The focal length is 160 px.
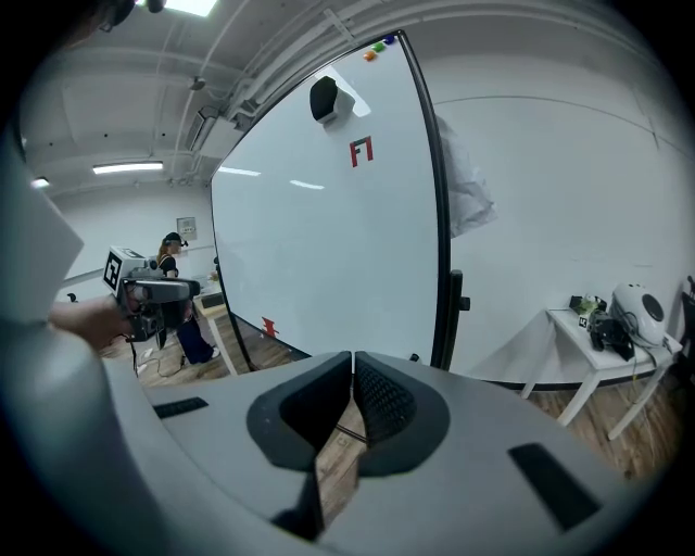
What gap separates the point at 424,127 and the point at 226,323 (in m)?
3.344

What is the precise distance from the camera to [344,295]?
1.280 feet

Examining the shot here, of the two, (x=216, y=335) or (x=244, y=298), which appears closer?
(x=244, y=298)

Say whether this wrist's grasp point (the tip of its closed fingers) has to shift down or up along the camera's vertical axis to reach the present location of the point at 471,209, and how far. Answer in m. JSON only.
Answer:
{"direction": "up", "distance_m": 0.169}

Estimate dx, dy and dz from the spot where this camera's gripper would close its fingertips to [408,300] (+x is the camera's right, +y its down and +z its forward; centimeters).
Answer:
(12.0, -0.2, 20.2)

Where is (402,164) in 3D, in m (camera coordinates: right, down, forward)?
(0.092, -0.197, 0.256)

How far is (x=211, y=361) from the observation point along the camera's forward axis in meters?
1.549

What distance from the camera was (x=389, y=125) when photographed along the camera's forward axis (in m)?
0.245

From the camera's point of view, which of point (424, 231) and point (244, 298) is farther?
point (244, 298)

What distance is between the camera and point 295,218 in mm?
422

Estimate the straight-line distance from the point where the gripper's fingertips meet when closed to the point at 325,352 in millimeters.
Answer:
429

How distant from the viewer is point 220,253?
2.743 ft

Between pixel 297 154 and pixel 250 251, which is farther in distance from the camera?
pixel 250 251

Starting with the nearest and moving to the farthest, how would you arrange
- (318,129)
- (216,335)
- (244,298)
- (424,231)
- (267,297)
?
(424,231) → (318,129) → (267,297) → (244,298) → (216,335)

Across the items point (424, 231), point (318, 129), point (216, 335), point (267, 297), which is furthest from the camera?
point (216, 335)

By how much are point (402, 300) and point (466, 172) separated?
0.266 metres

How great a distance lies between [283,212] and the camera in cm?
44.3

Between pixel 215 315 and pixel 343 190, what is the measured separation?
1.581 m

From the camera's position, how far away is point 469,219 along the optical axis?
0.813 feet

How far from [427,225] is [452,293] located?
0.408 feet

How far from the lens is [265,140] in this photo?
1.416 feet

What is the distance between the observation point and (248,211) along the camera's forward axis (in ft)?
1.835

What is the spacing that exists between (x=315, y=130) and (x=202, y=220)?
462.3cm

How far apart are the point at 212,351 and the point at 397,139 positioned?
102.13 inches

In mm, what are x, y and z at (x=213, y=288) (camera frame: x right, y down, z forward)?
(-1443, 147, 1424)

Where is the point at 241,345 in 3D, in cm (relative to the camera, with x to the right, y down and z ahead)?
(-80.8, 53.0, 102.6)

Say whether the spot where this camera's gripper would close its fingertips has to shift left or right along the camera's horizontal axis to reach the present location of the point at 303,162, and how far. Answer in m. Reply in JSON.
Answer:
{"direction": "left", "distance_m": 0.115}
